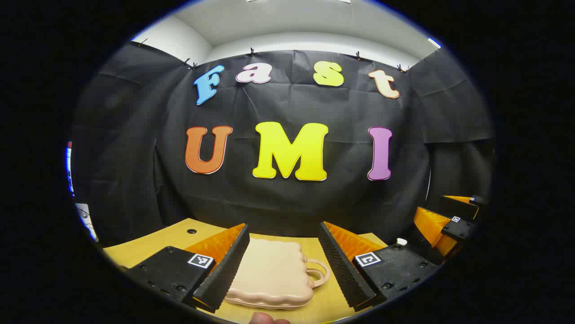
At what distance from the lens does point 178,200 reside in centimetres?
62.5

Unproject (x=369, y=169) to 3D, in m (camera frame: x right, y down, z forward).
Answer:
(0.420, 0.037, 0.643)

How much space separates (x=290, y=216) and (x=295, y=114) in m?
0.557

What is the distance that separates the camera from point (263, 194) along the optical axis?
639 millimetres

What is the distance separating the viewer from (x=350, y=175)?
0.643 meters

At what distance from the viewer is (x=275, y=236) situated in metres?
0.595

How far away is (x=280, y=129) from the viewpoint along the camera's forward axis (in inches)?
25.53

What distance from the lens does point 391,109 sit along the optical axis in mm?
651

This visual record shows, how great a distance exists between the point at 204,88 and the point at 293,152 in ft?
2.316

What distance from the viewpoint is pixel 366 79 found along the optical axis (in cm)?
67.6

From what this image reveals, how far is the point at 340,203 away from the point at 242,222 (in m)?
0.499

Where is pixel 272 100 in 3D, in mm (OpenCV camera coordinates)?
(-74, -362, 657)

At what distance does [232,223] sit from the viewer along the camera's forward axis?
634 mm

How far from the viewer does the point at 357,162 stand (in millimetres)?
642

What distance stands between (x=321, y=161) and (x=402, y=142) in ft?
1.770

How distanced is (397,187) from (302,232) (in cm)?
60.7

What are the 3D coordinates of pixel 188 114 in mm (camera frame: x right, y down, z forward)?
(-576, -329, 645)

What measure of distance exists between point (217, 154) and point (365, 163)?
29.22 inches
